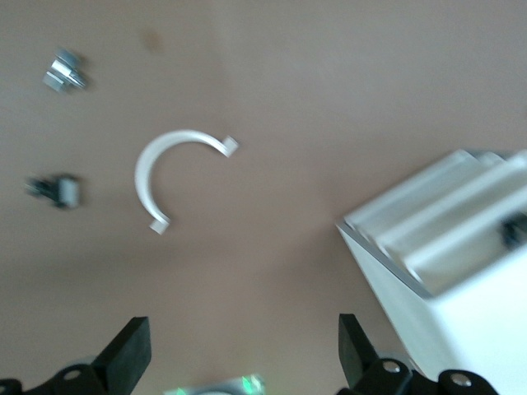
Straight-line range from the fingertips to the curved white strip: 407 mm.
